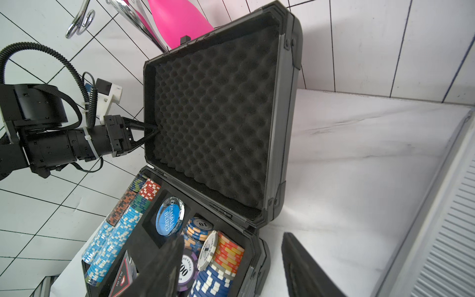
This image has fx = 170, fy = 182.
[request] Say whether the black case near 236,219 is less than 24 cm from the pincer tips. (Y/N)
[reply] Y
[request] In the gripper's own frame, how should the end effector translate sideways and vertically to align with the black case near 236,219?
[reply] right by 0.5 cm, down by 7.2 cm
